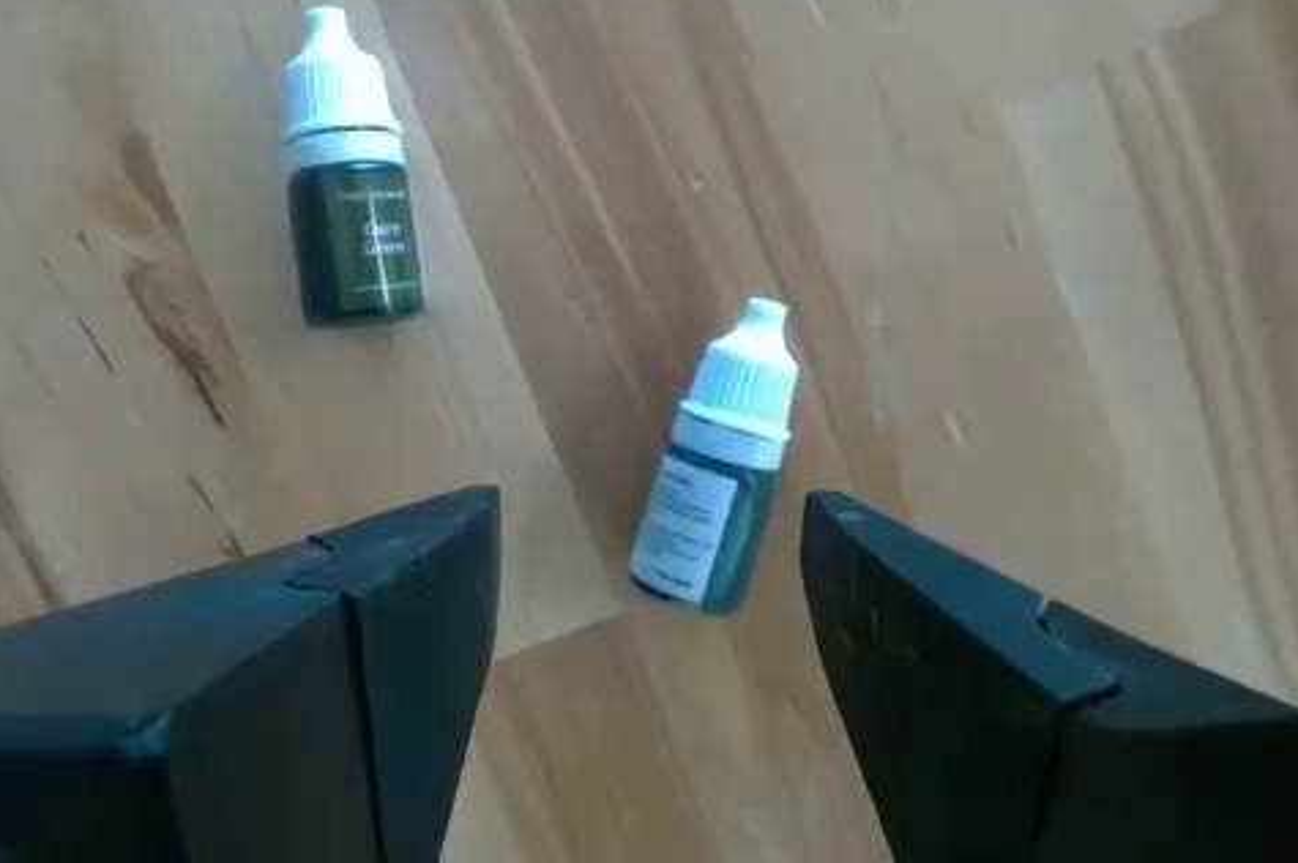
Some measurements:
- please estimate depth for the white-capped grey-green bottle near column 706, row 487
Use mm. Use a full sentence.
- The camera's distance to the white-capped grey-green bottle near column 706, row 487 comes out to 131 mm.
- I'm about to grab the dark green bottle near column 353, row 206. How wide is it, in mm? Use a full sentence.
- To grasp the dark green bottle near column 353, row 206, the gripper must open about 19 mm.
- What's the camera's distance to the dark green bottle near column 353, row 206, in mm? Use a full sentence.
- The distance between the lens and the dark green bottle near column 353, row 206 is 131 mm.
